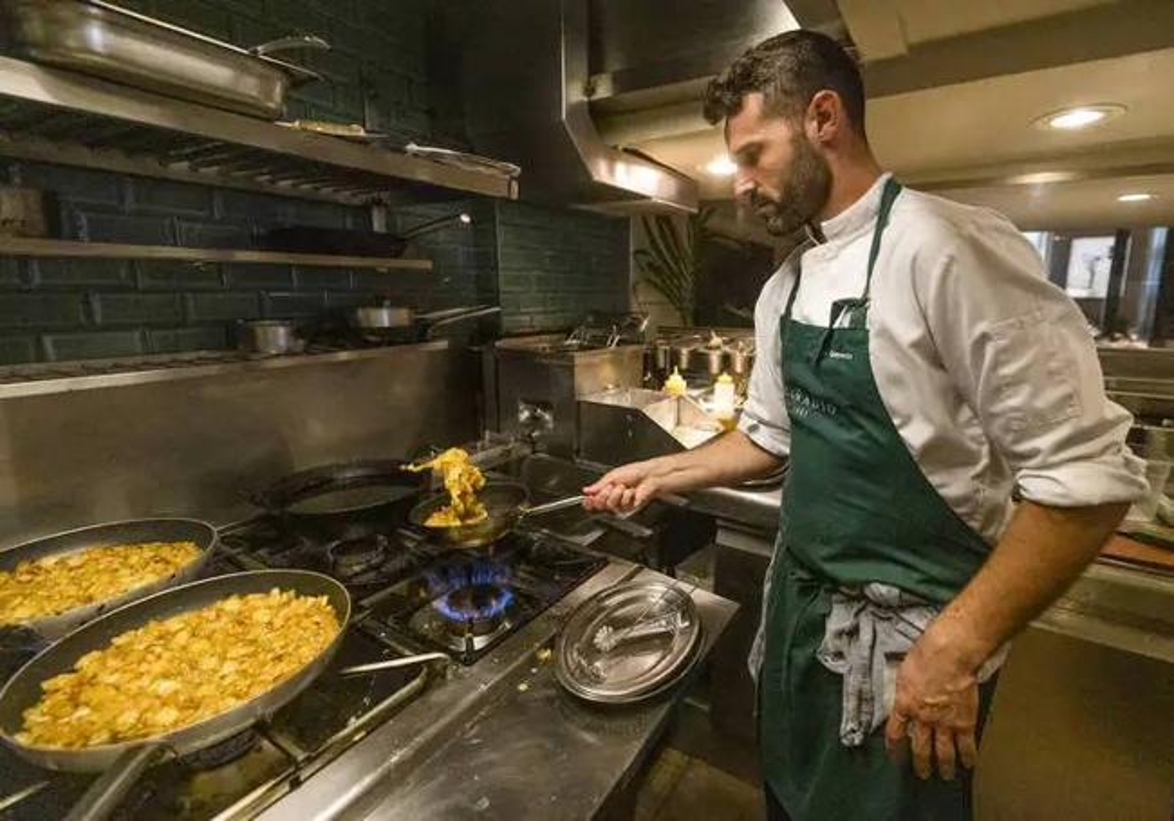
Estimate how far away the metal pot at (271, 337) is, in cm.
162.0
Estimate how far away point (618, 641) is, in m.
1.139
